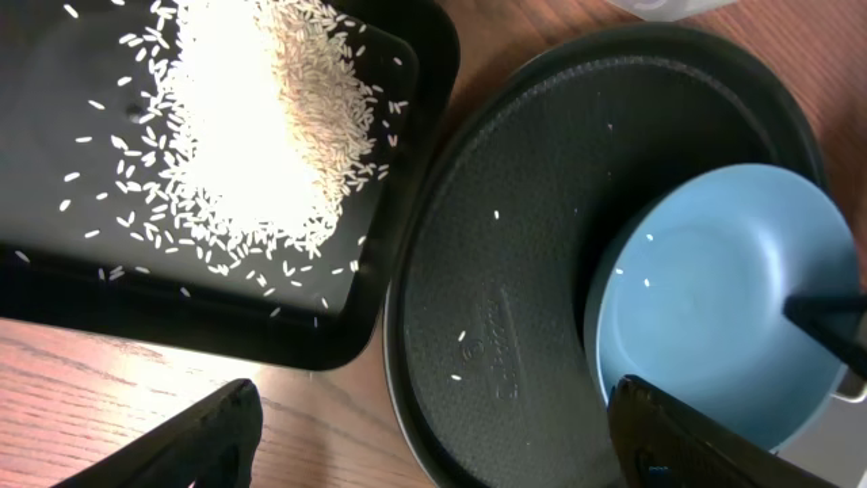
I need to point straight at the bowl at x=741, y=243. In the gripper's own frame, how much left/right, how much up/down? right: 23.1 cm, then down: 7.2 cm
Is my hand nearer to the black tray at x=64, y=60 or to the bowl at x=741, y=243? closer: the black tray
